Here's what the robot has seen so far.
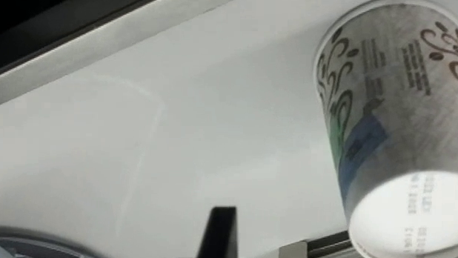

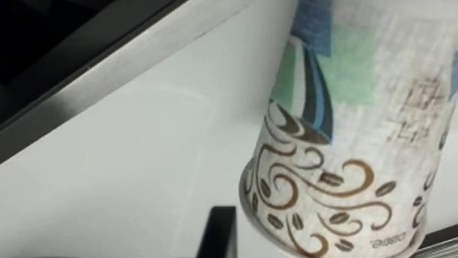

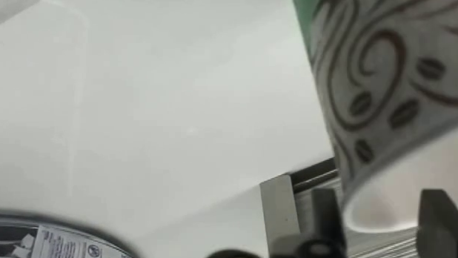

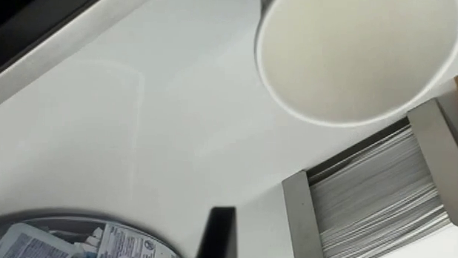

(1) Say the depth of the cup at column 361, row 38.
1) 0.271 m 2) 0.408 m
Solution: 1)
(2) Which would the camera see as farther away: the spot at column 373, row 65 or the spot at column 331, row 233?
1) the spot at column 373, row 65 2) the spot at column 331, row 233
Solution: 2)
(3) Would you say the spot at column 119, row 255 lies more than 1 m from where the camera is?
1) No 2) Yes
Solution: 1)
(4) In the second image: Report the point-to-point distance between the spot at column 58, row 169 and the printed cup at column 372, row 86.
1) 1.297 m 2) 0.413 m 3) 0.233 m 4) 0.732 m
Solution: 3)
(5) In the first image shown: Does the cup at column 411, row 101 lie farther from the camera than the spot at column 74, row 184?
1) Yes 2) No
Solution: 2)
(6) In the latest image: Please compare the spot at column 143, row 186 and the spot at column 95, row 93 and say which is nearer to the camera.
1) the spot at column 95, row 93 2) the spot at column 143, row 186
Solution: 1)
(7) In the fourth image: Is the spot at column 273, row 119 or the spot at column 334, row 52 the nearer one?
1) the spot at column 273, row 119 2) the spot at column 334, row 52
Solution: 2)
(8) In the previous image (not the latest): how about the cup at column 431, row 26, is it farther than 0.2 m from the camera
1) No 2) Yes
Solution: 1)
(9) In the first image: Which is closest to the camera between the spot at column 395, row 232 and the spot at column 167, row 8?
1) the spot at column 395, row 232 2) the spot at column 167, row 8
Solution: 1)
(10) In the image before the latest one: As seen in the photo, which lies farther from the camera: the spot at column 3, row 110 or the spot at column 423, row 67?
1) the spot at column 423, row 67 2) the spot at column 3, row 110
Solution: 2)
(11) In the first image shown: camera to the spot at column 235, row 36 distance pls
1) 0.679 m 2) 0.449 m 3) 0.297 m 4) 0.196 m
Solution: 3)
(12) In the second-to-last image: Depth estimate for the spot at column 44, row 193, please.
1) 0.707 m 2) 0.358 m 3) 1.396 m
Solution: 2)
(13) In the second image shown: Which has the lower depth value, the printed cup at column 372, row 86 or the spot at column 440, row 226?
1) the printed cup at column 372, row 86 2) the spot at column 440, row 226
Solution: 1)
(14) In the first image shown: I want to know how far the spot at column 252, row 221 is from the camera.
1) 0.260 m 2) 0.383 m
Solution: 2)
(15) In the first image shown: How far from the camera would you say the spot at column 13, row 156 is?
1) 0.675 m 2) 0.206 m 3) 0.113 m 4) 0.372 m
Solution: 4)
